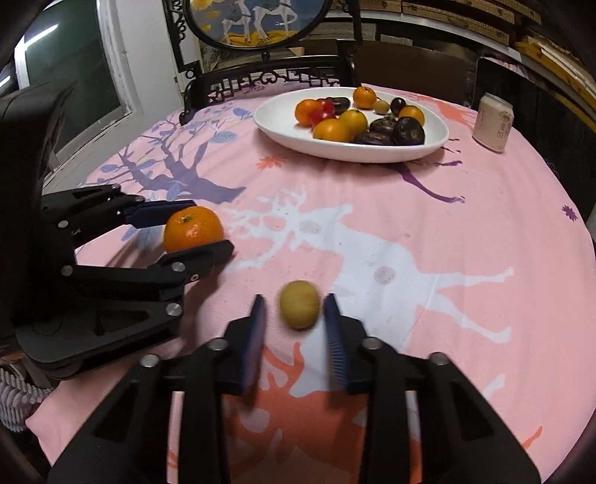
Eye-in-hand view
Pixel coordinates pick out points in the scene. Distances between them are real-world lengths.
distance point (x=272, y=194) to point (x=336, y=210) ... 5.8 centimetres
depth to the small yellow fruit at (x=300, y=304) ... 11.1 centimetres
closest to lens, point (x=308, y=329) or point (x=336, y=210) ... point (x=308, y=329)
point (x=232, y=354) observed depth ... 7.7 centimetres
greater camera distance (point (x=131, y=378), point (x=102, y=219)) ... point (x=102, y=219)
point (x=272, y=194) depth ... 19.4 centimetres
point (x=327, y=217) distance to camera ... 17.1 centimetres
